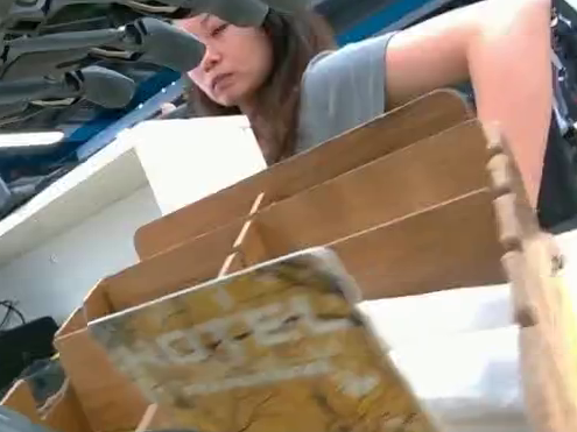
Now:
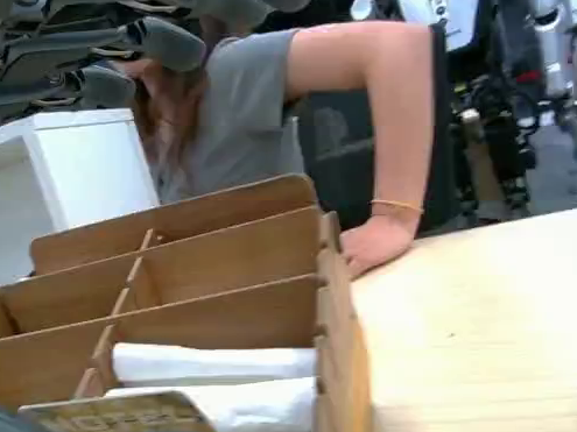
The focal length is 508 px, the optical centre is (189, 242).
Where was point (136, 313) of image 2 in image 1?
[245, 272]
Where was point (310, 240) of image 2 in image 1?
[474, 157]
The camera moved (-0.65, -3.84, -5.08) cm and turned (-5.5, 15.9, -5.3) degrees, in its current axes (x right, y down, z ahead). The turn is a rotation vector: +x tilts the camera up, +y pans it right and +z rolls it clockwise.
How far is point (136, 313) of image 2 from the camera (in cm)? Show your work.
Same point in image 1: (245, 272)
Lens distortion: small
Without the rotation = (245, 272) rotated by (5.5, -15.9, 5.3) degrees = (102, 221)
Shift in y = 221 − 313 = -92 px
Pixels from centre = 221 − 242 = -21 px
Depth = (focal length × move down − pixels from centre × move ahead) ÷ shift = (508 × (-3.84) − (-21) × (-5.08)) ÷ (-92) = (-1950.72 − 106.68) ÷ (-92) = -2057.4 ÷ (-92) = 22.4 cm
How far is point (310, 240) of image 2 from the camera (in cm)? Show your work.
Same point in image 1: (474, 157)
Lens distortion: small
Without the rotation = (474, 157) rotated by (5.5, -15.9, 5.3) degrees = (321, 136)
Shift in y = 136 − 240 = -104 px
Pixels from centre = 136 − 242 = -106 px
Depth = (focal length × move down − pixels from centre × move ahead) ÷ shift = (508 × (-3.84) − (-106) × (-5.08)) ÷ (-104) = (-1950.72 − 538.48) ÷ (-104) = -2489.2 ÷ (-104) = 23.9 cm
